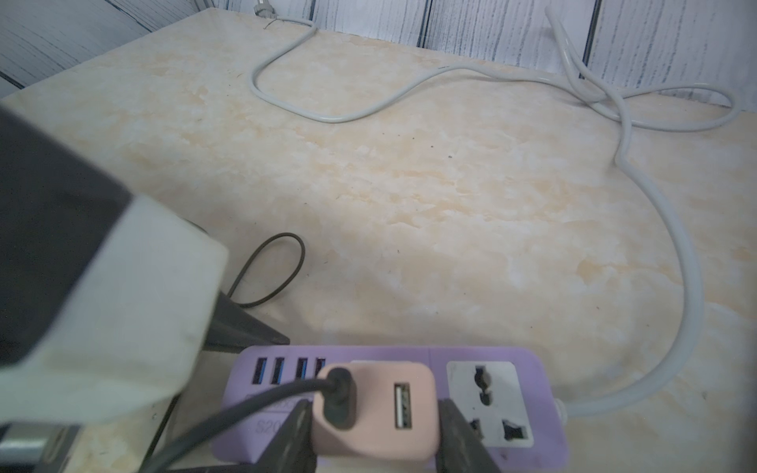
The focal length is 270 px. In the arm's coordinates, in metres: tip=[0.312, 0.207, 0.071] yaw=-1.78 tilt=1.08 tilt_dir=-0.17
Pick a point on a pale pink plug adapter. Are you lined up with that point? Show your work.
Pale pink plug adapter: pixel (395, 429)
Going straight down, the gripper lands at: (376, 399)
Gap right in the picture ≈ 0.007 m
Gap up in the picture ≈ -0.010 m
Picture right, in the arm's axes = (cos(yaw), sin(yaw)) = (cos(-1.78), sin(-1.78)) = (-0.208, -0.978)
Picture up, in the arm's axes = (-sin(yaw), cos(yaw)) = (0.978, -0.208)
Move = gap right × picture right + gap up × picture up = 0.007 × (-0.208, -0.978) + (-0.010) × (0.978, -0.208) = (-0.011, -0.005) m
New position = tip + move = (0.312, 0.207) + (-0.011, -0.005) = (0.301, 0.202) m
Distance to move = √((-0.011)² + (-0.005)²) = 0.012 m
Lined up (within 0.02 m)? 0.012 < 0.02, so yes
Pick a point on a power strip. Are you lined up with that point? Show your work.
Power strip: pixel (495, 381)
Going straight down, the gripper lands at: (376, 399)
Gap right in the picture ≈ 0.050 m
Gap up in the picture ≈ 0.009 m
Picture right, in the arm's axes = (cos(yaw), sin(yaw)) = (cos(-1.78), sin(-1.78)) = (-0.208, -0.978)
Picture up, in the arm's axes = (-sin(yaw), cos(yaw)) = (0.978, -0.208)
Move = gap right × picture right + gap up × picture up = 0.050 × (-0.208, -0.978) + 0.009 × (0.978, -0.208) = (-0.002, -0.051) m
New position = tip + move = (0.312, 0.207) + (-0.002, -0.051) = (0.310, 0.156) m
Distance to move = √((-0.002)² + (-0.051)²) = 0.051 m
Lined up (within 0.02 m)? 0.051 ≥ 0.02, so no
